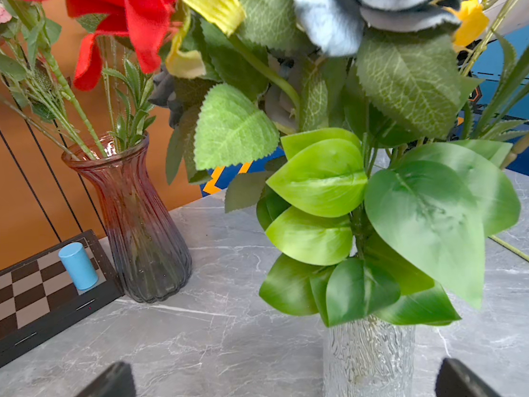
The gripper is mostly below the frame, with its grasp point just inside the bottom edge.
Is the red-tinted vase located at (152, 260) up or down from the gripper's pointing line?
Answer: down
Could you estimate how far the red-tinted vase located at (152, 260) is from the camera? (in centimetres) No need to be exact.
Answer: 44
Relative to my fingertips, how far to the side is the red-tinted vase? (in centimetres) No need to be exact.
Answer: left by 19
